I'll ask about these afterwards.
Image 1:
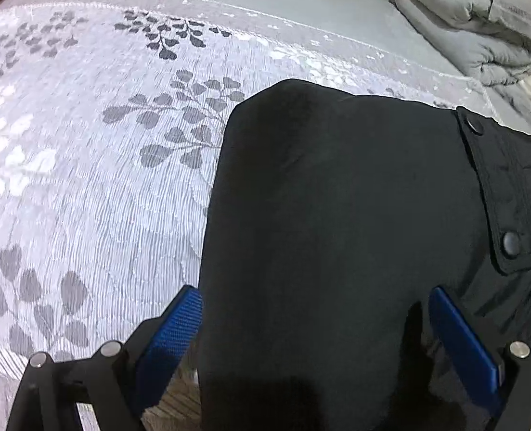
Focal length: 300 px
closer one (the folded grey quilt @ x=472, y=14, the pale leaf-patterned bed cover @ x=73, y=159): pale leaf-patterned bed cover
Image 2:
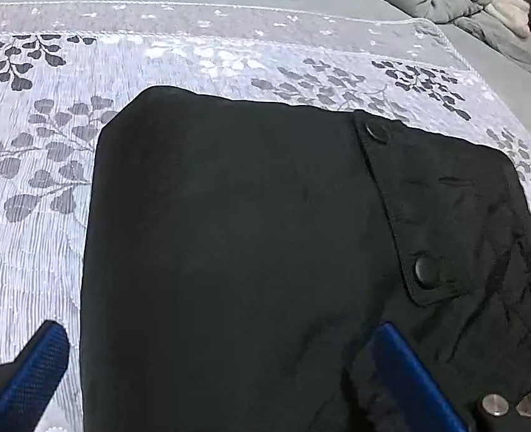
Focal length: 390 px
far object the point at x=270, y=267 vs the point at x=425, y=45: point at x=425, y=45
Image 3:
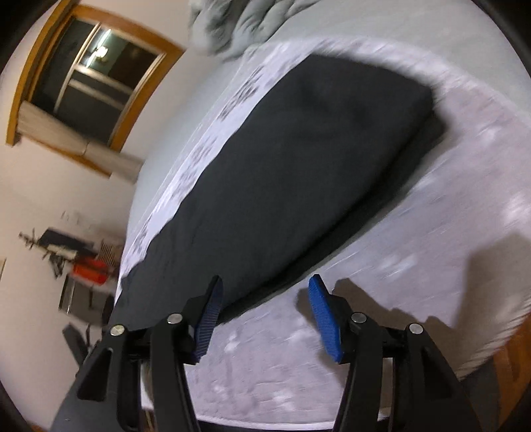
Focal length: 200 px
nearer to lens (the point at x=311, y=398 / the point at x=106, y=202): point at x=311, y=398
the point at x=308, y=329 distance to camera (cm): 12.8
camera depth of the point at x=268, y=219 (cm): 17.3
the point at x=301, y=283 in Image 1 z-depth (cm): 13.6
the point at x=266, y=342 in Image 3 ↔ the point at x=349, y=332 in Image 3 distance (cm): 10.0
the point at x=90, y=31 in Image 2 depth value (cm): 43.6
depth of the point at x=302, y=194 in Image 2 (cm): 19.2
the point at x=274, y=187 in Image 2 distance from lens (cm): 19.0
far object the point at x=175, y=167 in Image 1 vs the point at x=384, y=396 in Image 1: point at x=175, y=167 in Image 1
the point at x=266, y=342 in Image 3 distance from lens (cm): 14.9
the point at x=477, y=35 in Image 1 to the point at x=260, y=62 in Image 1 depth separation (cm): 31.7
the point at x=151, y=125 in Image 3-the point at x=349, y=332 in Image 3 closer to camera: point at x=349, y=332 in Image 3
